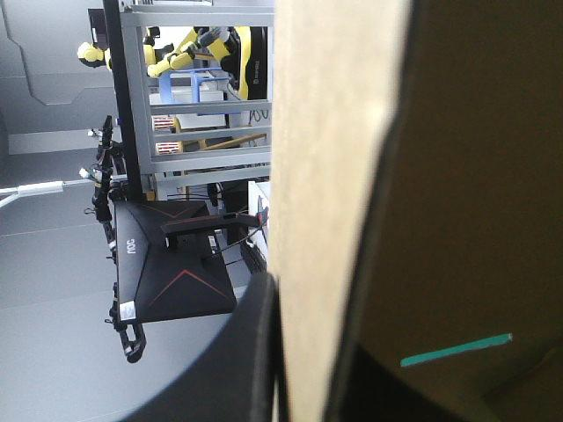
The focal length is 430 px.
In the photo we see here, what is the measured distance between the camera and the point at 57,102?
5.939 metres

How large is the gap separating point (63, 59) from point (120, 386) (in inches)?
171.95

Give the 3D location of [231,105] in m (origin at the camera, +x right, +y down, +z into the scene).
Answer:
(-0.343, -0.622, 3.228)

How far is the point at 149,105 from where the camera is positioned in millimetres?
1899

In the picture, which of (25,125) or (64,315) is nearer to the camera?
(64,315)

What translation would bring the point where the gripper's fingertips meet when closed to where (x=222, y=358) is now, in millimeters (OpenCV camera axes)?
(-11, -2, -44)

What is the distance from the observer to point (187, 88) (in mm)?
4989

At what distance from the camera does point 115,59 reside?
1681mm

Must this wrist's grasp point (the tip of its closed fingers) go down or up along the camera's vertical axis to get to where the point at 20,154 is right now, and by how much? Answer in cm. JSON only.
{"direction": "up", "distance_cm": 48.6}

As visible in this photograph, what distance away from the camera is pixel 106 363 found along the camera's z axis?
10.975ft

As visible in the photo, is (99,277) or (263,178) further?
(99,277)

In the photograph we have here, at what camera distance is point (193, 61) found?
3518mm

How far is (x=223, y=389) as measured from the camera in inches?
2.61

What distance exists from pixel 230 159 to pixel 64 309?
2569 mm

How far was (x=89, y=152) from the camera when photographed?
580.9 centimetres

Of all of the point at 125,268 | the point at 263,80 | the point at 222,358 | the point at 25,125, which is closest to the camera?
the point at 222,358

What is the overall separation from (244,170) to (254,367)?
212.0 cm

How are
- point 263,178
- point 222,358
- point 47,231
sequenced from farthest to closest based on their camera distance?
1. point 47,231
2. point 263,178
3. point 222,358

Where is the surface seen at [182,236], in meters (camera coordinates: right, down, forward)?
(-0.388, 0.194, 1.772)

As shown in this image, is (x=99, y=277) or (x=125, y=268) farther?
(x=99, y=277)

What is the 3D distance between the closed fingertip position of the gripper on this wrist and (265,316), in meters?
0.030

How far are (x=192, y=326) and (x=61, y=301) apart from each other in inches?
46.25

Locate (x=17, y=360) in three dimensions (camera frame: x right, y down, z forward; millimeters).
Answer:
(-1976, 1295, 3330)

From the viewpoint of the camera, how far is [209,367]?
2.90 inches

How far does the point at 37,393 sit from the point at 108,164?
6.773 feet

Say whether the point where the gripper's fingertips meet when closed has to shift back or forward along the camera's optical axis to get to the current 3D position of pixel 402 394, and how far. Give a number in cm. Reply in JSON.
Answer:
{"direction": "back", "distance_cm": 5.6}

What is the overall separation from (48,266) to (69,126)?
8.717 ft
